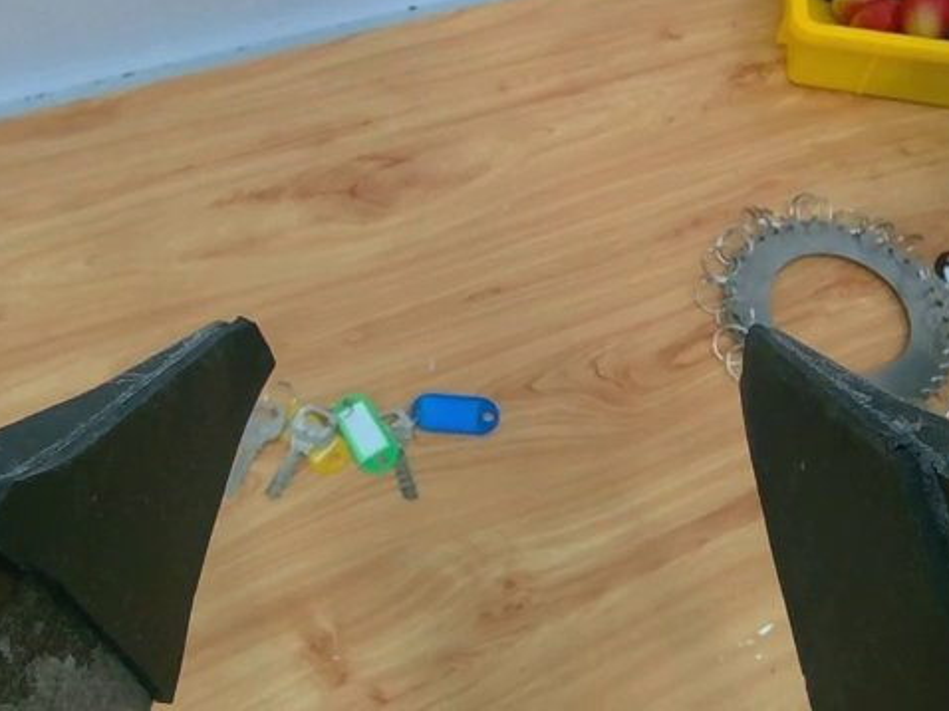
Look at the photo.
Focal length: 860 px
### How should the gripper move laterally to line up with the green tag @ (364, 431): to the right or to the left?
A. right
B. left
B

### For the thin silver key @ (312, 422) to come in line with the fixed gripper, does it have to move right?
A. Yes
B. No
A

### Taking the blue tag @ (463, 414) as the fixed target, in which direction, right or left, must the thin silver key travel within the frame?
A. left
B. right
B

